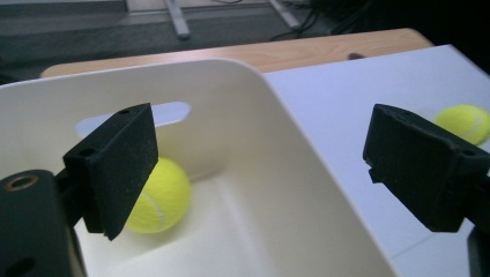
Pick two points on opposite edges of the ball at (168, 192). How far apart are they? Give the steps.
Physical size ≈ 6.1 cm
Endpoints: (148, 233), (181, 168)
Size in the image = √((181 − 148)² + (233 − 168)²) = 73 px
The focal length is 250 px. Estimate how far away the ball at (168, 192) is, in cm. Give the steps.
Depth = focal length × physical size / size in the image = 250 × 6.1 / 73 = 20.9 cm
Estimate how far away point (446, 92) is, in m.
0.47
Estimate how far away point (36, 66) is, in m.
1.21
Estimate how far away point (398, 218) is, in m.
0.30
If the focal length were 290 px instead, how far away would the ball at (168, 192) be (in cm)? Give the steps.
Depth = focal length × physical size / size in the image = 290 × 6.1 / 73 = 24.2 cm
